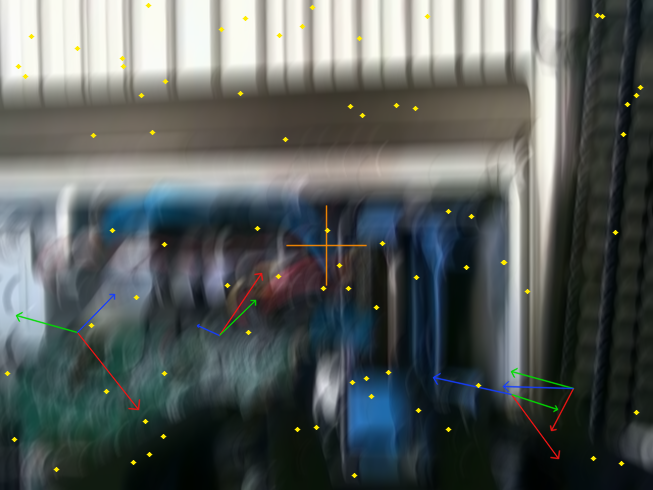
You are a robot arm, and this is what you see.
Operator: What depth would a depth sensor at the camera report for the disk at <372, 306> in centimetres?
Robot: 17.5 cm
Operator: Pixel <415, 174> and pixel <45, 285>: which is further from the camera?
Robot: pixel <45, 285>
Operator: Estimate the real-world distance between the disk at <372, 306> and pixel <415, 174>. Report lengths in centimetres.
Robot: 5.9 cm
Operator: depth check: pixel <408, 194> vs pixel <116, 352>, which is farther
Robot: pixel <116, 352>
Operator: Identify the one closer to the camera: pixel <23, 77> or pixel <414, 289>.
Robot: pixel <414, 289>
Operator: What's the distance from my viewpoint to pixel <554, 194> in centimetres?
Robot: 31.2 cm
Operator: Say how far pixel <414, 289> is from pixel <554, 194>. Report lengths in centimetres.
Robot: 18.0 cm
